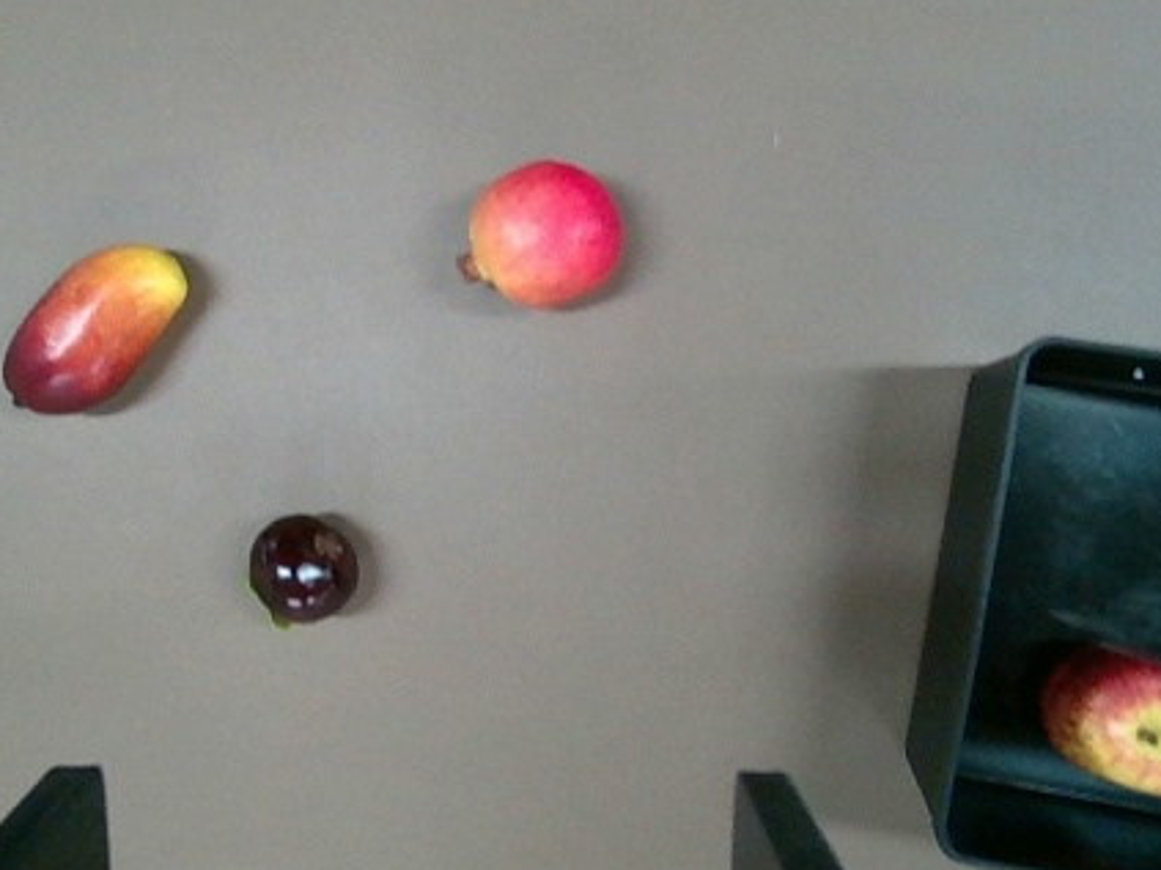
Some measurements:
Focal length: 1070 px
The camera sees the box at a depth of 0.51 m.
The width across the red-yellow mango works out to 0.06 m.
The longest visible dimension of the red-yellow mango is 0.12 m.
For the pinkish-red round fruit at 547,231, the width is 0.08 m.
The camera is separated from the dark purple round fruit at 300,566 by 0.57 m.
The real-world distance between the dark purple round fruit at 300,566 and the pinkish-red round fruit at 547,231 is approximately 0.22 m.
